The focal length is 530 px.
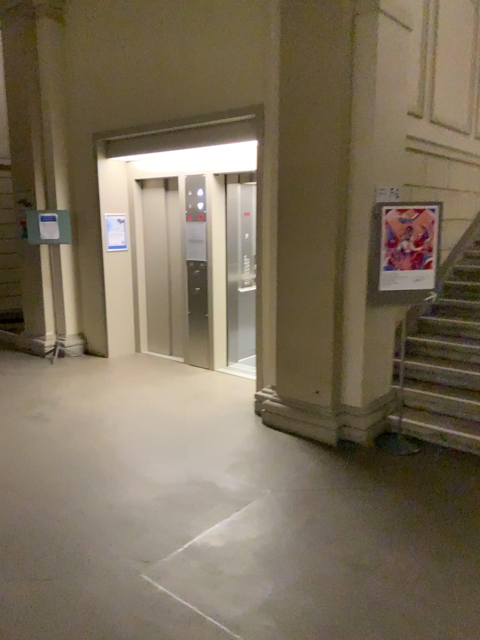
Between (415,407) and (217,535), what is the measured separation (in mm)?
2223

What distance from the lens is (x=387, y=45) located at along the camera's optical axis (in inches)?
149

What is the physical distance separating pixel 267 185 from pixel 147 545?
2833 mm

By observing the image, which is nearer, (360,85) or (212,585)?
(212,585)

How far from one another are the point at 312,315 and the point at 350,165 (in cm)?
114

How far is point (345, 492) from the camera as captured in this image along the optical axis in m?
3.32

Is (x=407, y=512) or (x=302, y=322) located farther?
(x=302, y=322)

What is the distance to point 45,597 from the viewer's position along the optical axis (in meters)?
2.41

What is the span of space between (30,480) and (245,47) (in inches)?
153

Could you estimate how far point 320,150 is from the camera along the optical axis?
152 inches

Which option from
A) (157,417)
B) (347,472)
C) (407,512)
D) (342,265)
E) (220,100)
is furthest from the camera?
(220,100)

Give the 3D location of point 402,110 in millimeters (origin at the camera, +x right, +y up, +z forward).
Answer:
(1279, 1587, 4145)

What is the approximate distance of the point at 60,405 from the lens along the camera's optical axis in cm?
484

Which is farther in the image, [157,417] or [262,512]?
[157,417]

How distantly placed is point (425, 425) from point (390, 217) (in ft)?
5.38

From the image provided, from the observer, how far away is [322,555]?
2709mm

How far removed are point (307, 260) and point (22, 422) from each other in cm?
271

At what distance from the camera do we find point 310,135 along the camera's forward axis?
3898mm

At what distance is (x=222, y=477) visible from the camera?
352 centimetres

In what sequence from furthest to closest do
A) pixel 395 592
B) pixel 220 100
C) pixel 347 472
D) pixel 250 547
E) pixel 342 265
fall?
1. pixel 220 100
2. pixel 342 265
3. pixel 347 472
4. pixel 250 547
5. pixel 395 592

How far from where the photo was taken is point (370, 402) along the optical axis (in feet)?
13.9

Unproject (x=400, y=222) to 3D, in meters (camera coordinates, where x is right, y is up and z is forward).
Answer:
(1.14, 0.64, 3.75)

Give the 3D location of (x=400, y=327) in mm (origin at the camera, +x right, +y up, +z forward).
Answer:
(1367, -123, 4500)
